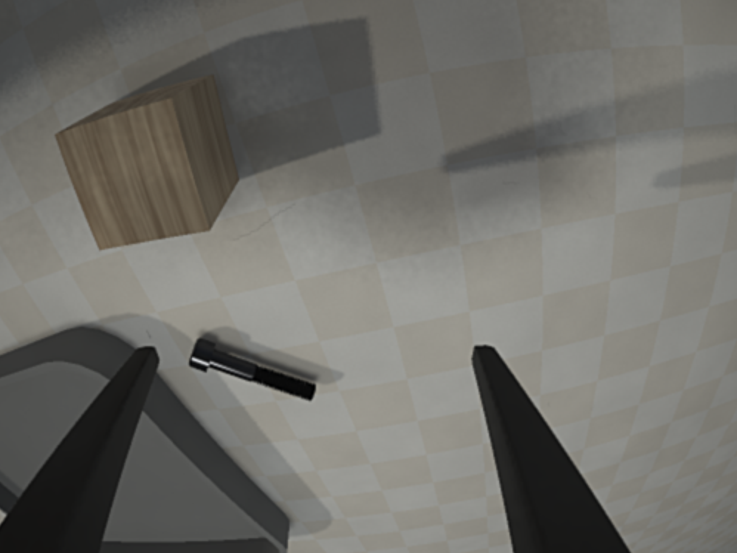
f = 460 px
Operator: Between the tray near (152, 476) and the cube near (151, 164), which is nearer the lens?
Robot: the cube
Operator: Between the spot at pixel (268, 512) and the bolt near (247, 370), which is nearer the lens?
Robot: the bolt near (247, 370)
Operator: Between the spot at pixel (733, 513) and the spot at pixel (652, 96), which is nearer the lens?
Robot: the spot at pixel (652, 96)
